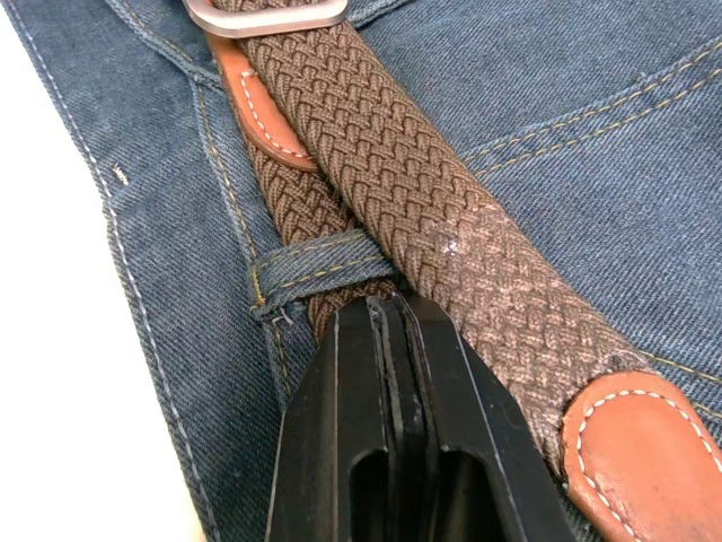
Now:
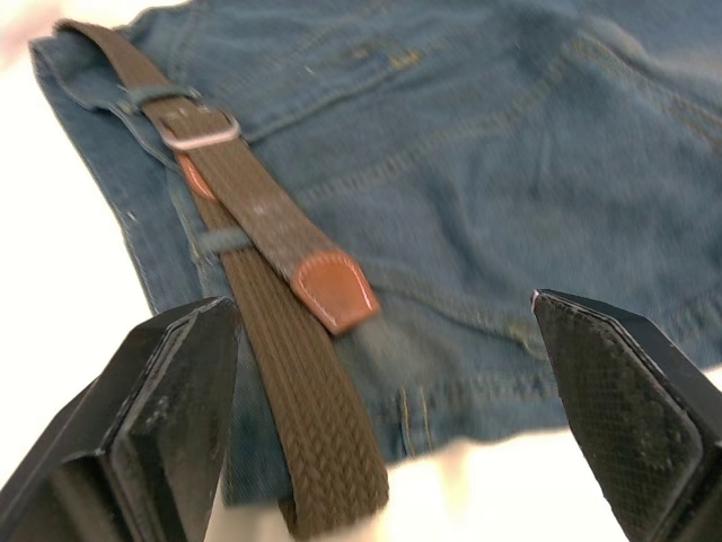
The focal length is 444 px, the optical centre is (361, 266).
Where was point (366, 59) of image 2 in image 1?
out of view
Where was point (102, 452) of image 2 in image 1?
on the gripper
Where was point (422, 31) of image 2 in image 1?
out of view
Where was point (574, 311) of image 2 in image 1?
on the gripper
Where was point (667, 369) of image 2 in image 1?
on the gripper
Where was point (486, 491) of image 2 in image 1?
out of view
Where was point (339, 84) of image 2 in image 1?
out of view
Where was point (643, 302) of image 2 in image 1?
out of view
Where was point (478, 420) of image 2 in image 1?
out of view
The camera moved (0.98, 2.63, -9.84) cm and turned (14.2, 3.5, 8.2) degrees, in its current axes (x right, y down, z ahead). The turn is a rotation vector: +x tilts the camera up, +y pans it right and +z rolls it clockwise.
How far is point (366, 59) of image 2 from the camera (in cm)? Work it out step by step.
Same point in image 1: out of view, so can't triangulate
Estimated depth ≈ 27.0 cm
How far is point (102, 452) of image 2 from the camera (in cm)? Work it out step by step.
Same point in image 1: it moves with the camera, so can't triangulate
Estimated depth ≈ 5.3 cm
